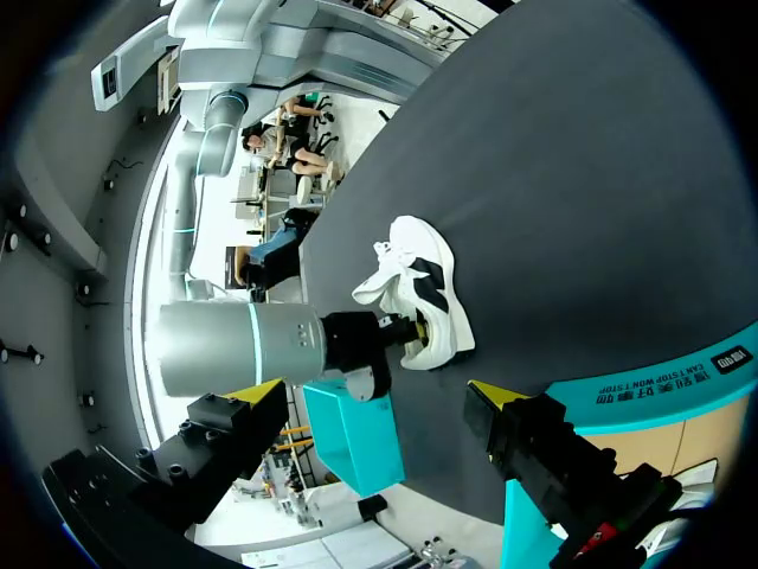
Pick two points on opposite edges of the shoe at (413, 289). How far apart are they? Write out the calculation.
Physical size ≈ 23.6 cm
Opposite edges: (380, 243), (458, 351)
Apparent size = sqrt((458 - 380)^2 + (351 - 243)^2) = 133 px
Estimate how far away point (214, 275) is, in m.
2.851
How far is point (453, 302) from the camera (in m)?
0.409
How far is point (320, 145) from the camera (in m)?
2.861
